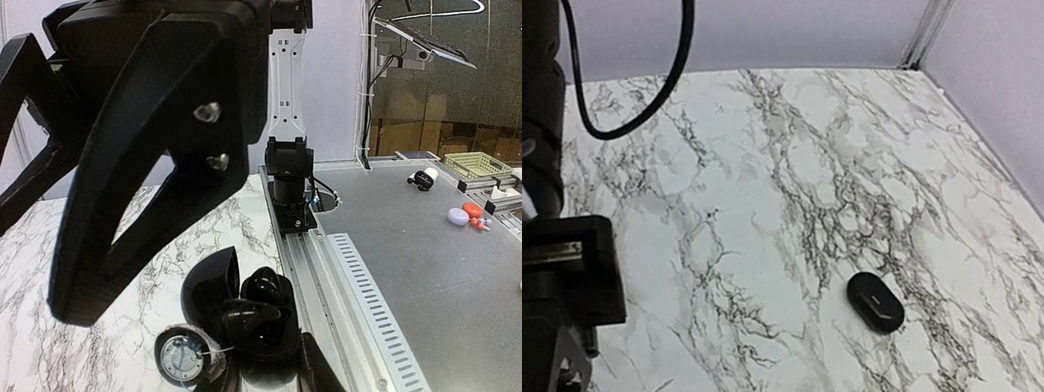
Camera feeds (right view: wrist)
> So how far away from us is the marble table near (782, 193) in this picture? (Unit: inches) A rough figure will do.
19 inches
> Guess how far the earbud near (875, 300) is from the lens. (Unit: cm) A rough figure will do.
40 centimeters
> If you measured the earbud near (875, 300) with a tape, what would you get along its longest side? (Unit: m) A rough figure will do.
0.07 meters
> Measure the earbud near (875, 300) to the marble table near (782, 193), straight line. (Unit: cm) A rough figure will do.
16 centimeters
